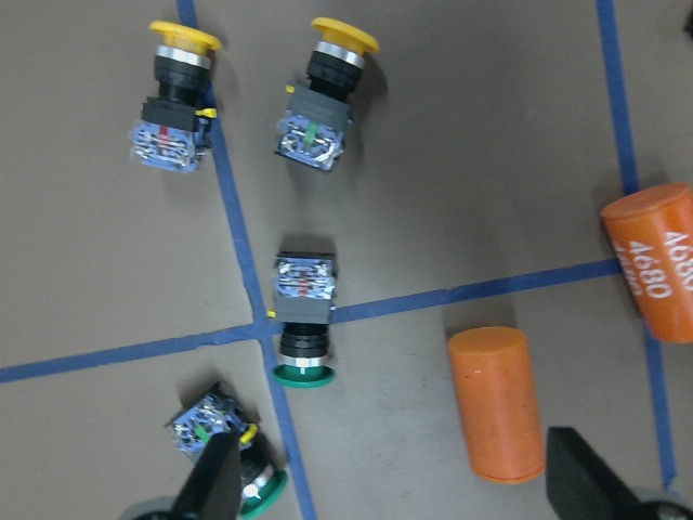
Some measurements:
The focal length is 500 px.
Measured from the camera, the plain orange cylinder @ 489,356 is 279 mm away.
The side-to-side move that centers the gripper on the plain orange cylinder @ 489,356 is 65 mm to the right.
